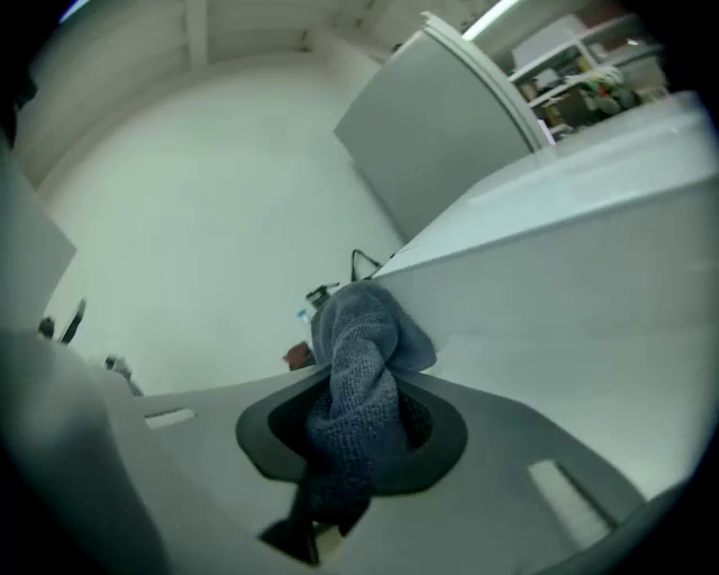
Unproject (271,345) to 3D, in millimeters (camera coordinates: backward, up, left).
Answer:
(-523, -206, 293)

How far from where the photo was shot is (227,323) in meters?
0.476

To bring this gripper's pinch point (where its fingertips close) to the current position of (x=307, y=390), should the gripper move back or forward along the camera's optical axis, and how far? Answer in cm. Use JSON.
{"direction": "back", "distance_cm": 3.4}

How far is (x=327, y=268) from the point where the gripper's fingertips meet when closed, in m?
0.546

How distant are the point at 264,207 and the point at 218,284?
32.5 centimetres

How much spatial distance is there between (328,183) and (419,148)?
1.301ft

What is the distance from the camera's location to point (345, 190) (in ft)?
2.266

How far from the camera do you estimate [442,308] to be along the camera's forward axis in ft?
0.362

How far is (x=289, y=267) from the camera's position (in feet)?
1.898

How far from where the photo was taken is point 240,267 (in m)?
0.513

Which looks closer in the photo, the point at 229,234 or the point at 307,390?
the point at 307,390

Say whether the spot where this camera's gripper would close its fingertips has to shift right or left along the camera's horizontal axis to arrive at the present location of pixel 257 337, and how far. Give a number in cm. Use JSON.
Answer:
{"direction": "left", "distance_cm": 32.8}

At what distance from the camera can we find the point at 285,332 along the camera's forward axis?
1.793 feet

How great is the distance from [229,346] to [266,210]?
0.500 m

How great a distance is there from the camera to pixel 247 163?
0.538 m

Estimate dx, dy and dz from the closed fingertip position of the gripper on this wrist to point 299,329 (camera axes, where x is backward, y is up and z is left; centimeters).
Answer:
(-45.8, -10.4, 19.6)

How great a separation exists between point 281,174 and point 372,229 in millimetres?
451

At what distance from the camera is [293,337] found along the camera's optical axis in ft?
1.816

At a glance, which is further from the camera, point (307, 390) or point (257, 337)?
point (257, 337)

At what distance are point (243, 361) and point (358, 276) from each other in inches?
20.44

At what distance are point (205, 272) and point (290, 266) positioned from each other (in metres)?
0.303

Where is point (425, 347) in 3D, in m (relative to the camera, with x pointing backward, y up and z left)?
(-0.116, -0.047, -0.050)

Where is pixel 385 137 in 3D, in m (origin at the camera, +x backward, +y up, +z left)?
(-0.463, 0.497, -0.096)

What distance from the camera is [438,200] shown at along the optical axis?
494 millimetres

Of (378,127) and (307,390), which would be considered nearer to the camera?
(307,390)
